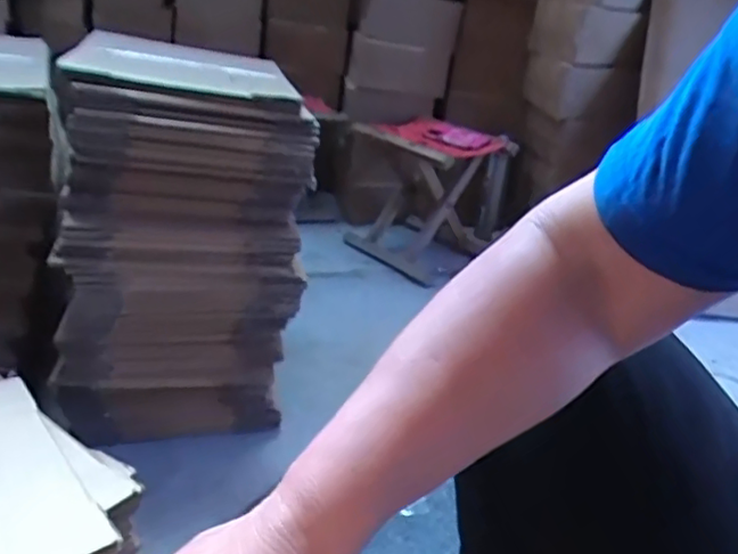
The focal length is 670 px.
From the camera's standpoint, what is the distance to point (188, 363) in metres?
0.96

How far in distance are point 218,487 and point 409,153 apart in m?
0.94

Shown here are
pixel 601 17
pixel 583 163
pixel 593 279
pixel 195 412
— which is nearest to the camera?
pixel 593 279

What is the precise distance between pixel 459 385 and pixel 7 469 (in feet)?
1.68

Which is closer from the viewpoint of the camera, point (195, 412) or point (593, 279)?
point (593, 279)

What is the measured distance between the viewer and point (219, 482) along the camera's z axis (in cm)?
95.2

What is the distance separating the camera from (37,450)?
66.9 cm

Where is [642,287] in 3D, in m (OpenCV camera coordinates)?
(0.133, 0.005, 0.327)

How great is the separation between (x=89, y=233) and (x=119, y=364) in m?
0.19

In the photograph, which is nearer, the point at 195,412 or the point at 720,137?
the point at 720,137

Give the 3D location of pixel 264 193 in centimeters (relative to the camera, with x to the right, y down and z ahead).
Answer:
(-14.4, -11.5, 92.7)

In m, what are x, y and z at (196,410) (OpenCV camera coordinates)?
(-0.253, 0.196, 0.987)

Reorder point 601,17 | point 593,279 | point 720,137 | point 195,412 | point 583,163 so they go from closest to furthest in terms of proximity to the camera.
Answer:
point 720,137
point 593,279
point 195,412
point 601,17
point 583,163

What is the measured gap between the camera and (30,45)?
126.9 centimetres

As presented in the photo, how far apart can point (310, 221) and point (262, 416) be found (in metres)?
0.91

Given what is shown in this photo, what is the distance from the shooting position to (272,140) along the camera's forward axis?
35.28 inches

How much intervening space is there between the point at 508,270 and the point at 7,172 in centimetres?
84.5

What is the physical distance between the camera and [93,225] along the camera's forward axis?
87.4 centimetres

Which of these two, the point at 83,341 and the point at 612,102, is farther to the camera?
the point at 612,102

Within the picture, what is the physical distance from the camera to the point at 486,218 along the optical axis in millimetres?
1857

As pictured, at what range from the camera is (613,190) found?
33.1 centimetres

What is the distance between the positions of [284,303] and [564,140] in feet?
3.23

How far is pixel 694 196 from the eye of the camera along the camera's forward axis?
0.30 m
